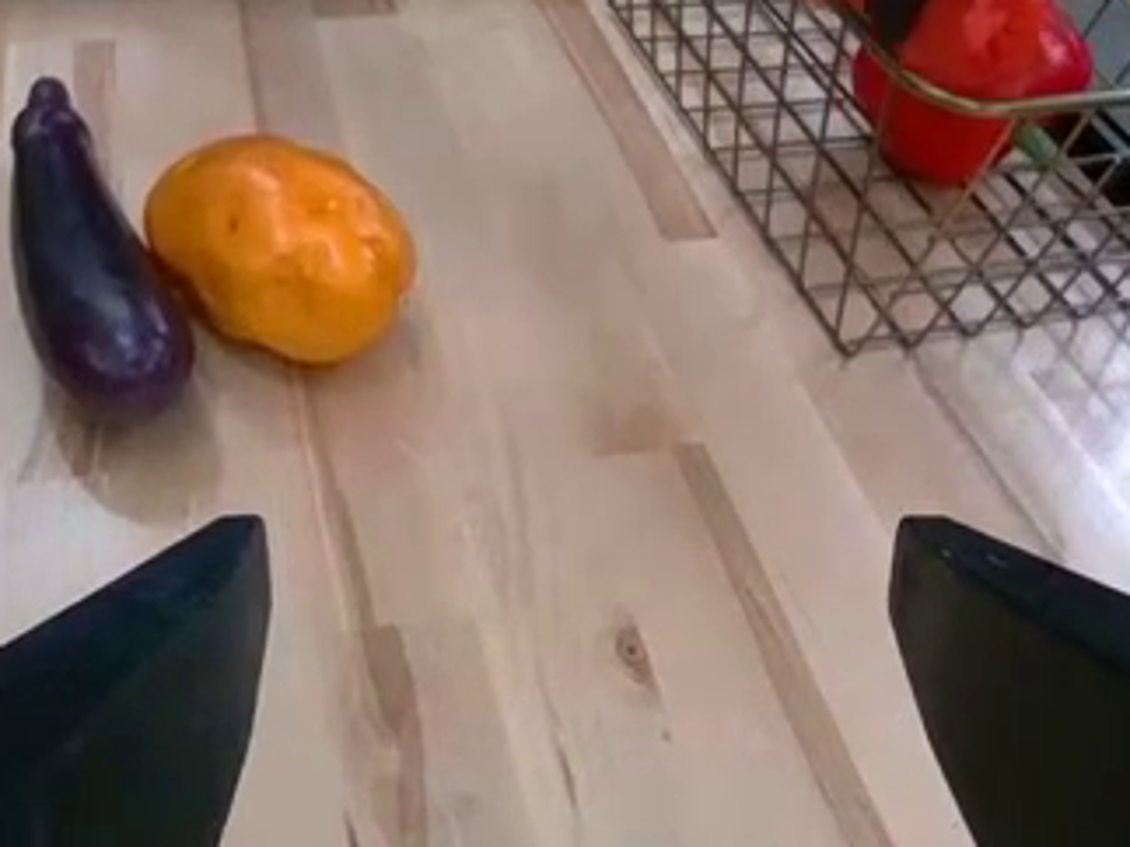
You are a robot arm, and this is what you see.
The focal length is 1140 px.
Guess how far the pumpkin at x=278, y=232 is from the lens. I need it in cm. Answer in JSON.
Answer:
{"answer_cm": 33.7}
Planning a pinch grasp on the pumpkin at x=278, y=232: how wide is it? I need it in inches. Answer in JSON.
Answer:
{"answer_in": 2.5}
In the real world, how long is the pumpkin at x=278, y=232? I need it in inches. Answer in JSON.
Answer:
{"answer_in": 3.5}
